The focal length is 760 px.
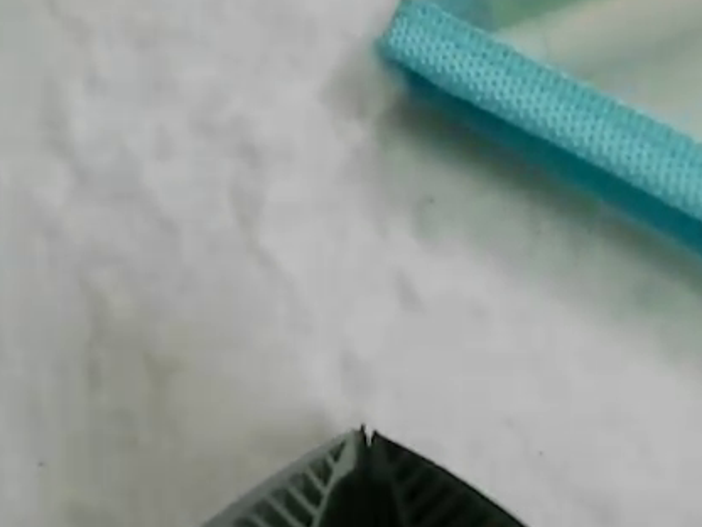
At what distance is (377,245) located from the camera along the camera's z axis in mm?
145

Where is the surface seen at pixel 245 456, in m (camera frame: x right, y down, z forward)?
(-0.020, 0.038, 0.149)

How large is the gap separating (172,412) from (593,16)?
4.36 inches

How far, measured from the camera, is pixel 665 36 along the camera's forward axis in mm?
131

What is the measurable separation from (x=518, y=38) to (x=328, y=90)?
0.04 m

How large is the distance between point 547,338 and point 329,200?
0.05 metres

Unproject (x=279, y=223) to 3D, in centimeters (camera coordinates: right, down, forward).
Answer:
(-1.4, -0.8, 15.4)

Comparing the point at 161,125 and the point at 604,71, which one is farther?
the point at 161,125

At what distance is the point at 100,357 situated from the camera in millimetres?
166

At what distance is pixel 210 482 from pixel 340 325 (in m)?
0.04

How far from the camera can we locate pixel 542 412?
0.421 feet

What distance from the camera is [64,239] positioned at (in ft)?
0.57

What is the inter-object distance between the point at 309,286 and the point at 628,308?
6.0 cm

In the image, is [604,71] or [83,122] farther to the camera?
[83,122]

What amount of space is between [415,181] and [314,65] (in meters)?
0.03

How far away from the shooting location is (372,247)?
146 millimetres

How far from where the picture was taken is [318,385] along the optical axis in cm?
14.5

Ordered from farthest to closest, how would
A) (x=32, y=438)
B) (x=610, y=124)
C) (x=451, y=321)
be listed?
(x=32, y=438)
(x=451, y=321)
(x=610, y=124)

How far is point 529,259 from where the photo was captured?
0.13 m

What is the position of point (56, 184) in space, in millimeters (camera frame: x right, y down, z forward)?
(-66, -17, 178)

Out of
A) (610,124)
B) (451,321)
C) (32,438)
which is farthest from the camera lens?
(32,438)

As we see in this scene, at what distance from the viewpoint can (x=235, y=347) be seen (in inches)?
6.04

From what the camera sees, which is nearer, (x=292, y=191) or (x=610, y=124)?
(x=610, y=124)
